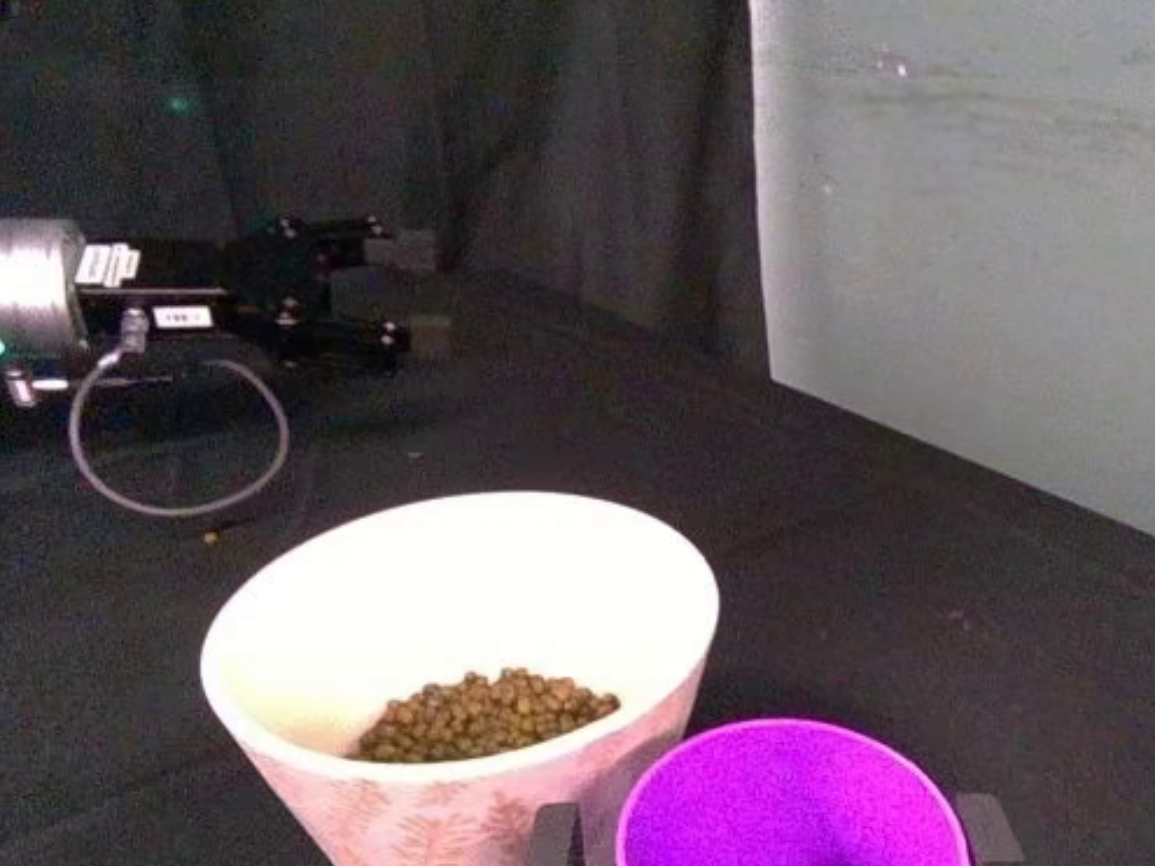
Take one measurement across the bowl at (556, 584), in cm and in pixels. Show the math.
Physical size ~ 10.6 cm
Edges: (240, 747), (706, 660)
Apparent size = sqrt((706 - 240)**2 + (747 - 660)**2) = 474 px
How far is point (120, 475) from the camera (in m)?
0.50
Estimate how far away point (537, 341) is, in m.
0.70
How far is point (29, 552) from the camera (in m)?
0.43
